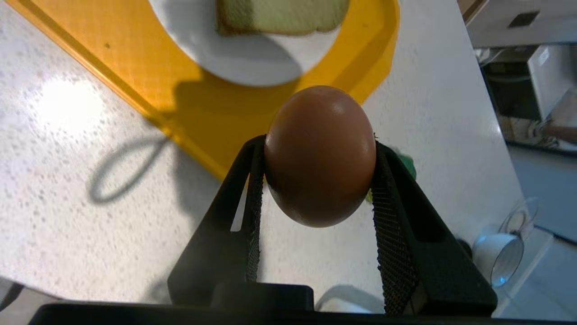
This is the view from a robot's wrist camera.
**Question:** How long would a straight line from point (93, 176) to point (82, 54) be? (Unit: mm) Tell me briefly.
**Answer:** 109 mm or so.

**Question:** What is the distance between the camera and point (470, 119)? (Unit: mm) Tell me briefly.
**Answer:** Depth: 523 mm.

**Question:** How far back from the lens is point (93, 176)? (Unit: mm) Tell me briefly.
**Answer:** About 272 mm.

**Question:** Estimate the true distance between point (85, 115) and point (225, 146). (Unit: mm) Tell me briefly.
**Answer:** Roughly 130 mm in a straight line.

**Question:** Would you say point (286, 267) or point (109, 34) is farther from the camera? Tell me briefly.
**Answer:** Point (286, 267), I'd say.

**Question:** Depth-wise, which is further back, point (85, 115) or point (225, 146)? Answer in a sentence.
**Answer:** The more distant is point (225, 146).

**Question:** Quick check: how far is point (109, 34) from point (470, 119)? (Unit: mm) Tell me briefly.
**Answer:** Roughly 554 mm in a straight line.

**Question:** What's the distance to point (82, 54) from the camera position? (Unit: mm) Answer in a sentence.
**Answer:** The depth is 234 mm.

